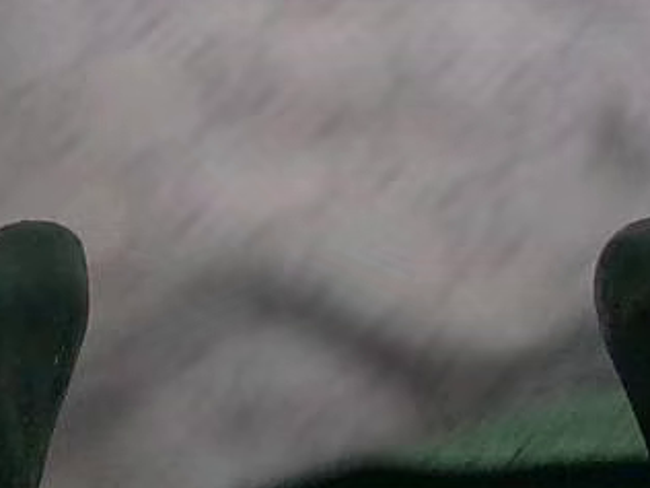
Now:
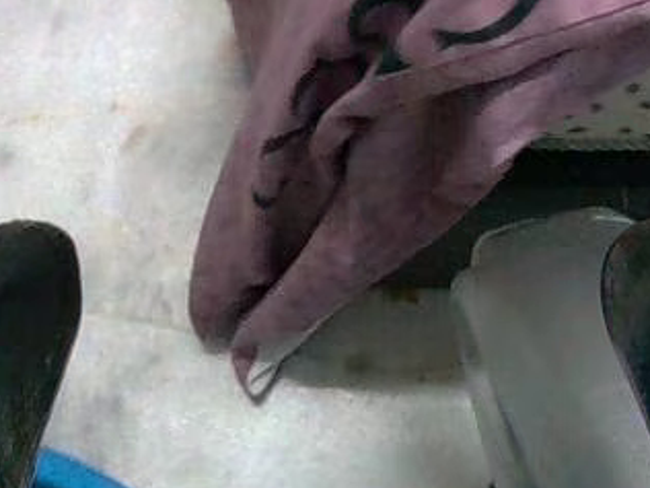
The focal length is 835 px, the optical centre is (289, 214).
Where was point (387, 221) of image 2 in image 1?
out of view
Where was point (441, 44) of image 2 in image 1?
out of view
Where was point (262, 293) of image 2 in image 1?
out of view
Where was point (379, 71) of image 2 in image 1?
out of view
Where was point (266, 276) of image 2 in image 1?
out of view
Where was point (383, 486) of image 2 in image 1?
out of view
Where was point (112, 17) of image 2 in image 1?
out of view
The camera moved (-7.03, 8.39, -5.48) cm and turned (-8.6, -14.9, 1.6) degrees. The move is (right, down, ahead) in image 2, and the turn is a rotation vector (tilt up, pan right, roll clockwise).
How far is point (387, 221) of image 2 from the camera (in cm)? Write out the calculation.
Same point in image 1: out of view, so can't triangulate
Estimated depth ≈ 33.0 cm
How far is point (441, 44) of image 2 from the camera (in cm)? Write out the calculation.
Same point in image 1: out of view, so can't triangulate
Estimated depth ≈ 21.7 cm
